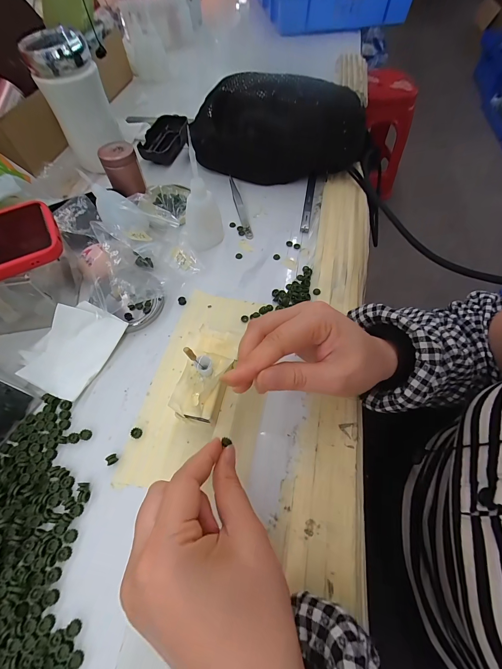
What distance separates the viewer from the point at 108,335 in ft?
0.92

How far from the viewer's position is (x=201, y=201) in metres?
0.30

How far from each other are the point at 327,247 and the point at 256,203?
0.415ft

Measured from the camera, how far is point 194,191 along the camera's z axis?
0.30m

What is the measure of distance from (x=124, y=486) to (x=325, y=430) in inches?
6.87

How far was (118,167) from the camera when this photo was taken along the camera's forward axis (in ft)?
1.16

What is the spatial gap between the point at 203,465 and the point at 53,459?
154 mm

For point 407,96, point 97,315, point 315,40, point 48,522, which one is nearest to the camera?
point 48,522

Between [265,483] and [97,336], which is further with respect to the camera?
[97,336]

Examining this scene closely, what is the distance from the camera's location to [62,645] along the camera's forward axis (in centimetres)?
18.0

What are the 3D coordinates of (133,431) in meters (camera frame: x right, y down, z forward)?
(-0.102, 0.084, 0.243)

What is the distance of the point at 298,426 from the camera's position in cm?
24.9

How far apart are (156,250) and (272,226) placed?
15.5cm

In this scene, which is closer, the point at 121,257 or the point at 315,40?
the point at 121,257

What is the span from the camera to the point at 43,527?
8.23 inches

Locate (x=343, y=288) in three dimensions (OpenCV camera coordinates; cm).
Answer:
(10.7, -5.3, 32.1)

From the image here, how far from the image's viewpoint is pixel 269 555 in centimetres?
14.5

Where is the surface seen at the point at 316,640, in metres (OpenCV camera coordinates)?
(0.033, 0.154, 0.141)

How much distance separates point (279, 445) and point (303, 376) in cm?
8.9

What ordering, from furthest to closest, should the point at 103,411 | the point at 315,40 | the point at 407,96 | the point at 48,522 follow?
the point at 407,96, the point at 315,40, the point at 103,411, the point at 48,522

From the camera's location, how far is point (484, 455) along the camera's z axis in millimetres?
212

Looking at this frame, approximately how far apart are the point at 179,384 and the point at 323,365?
0.387ft
